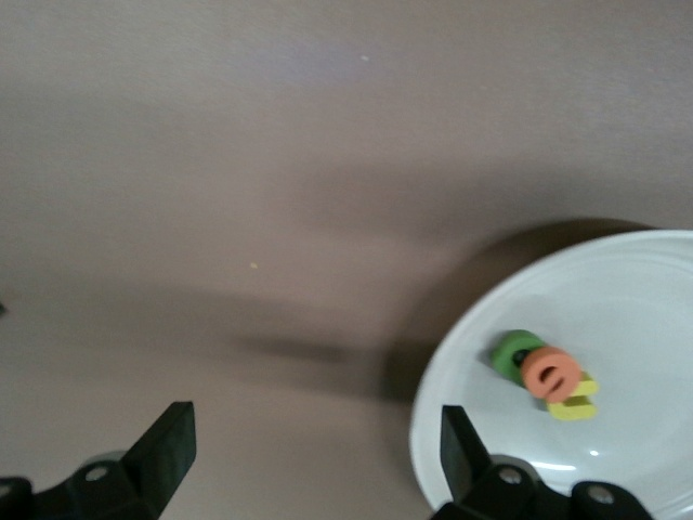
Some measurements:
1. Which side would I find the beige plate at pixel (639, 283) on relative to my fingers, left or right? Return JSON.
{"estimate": "right"}
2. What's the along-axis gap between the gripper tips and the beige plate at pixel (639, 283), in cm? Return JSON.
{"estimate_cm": 3.3}
